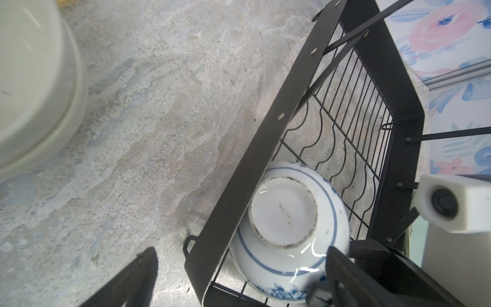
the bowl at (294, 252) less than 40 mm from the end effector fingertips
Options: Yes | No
No
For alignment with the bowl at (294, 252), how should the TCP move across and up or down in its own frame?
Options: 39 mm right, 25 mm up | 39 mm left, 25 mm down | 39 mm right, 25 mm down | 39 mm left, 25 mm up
39 mm right, 25 mm down
